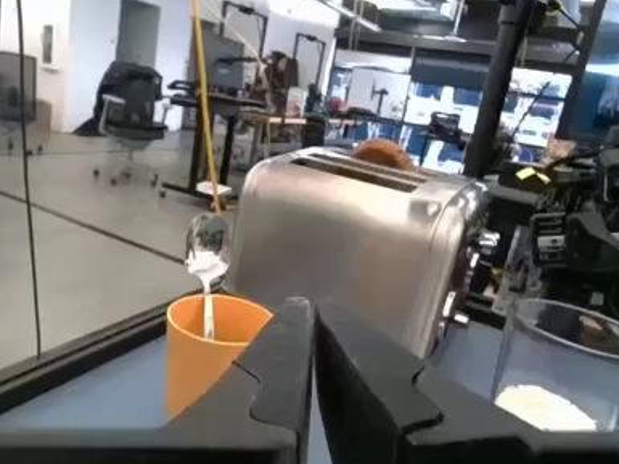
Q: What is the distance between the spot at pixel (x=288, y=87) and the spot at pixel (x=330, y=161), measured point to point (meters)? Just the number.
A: 4.346
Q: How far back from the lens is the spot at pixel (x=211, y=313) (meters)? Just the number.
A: 0.392
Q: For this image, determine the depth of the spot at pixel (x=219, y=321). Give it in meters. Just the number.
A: 0.401
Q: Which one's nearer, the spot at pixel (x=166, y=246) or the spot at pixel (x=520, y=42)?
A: spot at pixel (x=520, y=42)
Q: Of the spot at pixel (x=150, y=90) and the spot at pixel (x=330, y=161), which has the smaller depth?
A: spot at pixel (x=330, y=161)
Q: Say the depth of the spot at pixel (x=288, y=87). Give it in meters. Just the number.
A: 4.772
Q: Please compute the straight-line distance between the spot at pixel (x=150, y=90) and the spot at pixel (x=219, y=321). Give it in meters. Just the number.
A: 4.660
